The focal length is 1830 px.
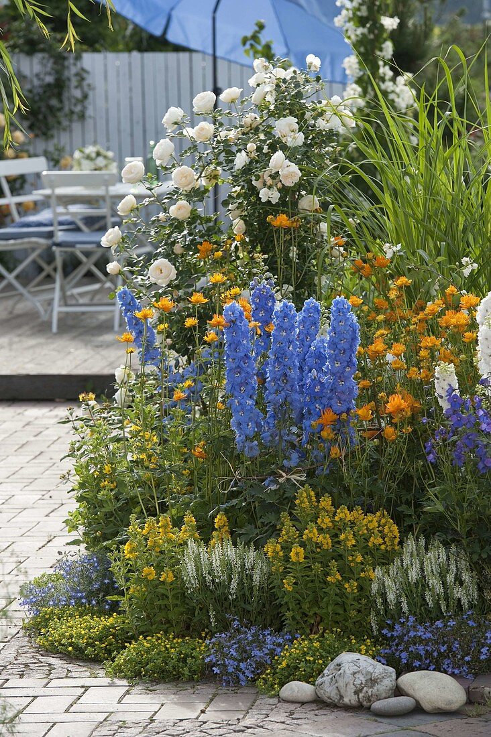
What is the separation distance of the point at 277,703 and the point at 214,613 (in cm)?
61

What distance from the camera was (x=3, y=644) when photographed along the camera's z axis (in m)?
6.14

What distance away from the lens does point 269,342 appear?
6.64 m

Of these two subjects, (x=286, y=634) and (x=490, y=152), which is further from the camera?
(x=490, y=152)

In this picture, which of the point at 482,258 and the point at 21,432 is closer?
the point at 482,258

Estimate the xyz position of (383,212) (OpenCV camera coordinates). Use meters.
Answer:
(0.86, -0.97, 11.37)

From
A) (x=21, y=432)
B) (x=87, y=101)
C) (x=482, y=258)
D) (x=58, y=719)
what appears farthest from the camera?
(x=87, y=101)

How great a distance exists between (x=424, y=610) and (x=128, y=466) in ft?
5.31

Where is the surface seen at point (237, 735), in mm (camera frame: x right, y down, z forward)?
(-20, 964, 4803)

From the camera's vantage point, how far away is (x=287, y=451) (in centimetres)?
623

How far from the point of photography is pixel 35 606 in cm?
638

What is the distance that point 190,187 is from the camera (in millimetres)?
7947

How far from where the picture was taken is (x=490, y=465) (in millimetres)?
5423

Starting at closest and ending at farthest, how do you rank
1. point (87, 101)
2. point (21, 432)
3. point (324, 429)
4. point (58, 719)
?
point (58, 719), point (324, 429), point (21, 432), point (87, 101)

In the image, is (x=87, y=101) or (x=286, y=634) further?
(x=87, y=101)

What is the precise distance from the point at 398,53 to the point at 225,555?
39.3ft

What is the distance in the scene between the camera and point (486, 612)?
5.74 meters

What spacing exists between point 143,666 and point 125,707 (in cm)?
42

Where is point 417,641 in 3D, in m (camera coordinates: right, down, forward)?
(0.50, 0.80, 5.35)

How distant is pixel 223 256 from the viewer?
26.3 feet

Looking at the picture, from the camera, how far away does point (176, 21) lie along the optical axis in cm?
1669

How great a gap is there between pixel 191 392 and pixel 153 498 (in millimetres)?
755

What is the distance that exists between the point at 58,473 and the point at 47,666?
393cm
